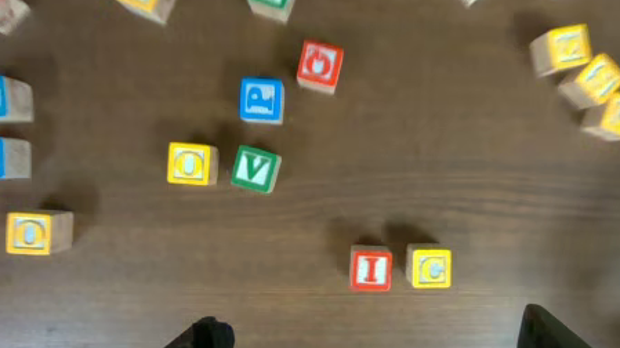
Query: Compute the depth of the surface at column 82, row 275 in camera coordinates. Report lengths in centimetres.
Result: about 38.5 centimetres
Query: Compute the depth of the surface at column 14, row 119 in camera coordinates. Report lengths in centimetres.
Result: about 36.9 centimetres
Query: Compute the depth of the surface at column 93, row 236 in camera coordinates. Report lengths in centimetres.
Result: about 38.4 centimetres
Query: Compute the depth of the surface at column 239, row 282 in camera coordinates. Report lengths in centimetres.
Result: about 38.0 centimetres
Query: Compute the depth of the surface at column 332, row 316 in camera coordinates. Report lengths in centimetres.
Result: about 37.7 centimetres
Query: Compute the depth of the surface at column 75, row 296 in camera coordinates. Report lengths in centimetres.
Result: about 38.5 centimetres
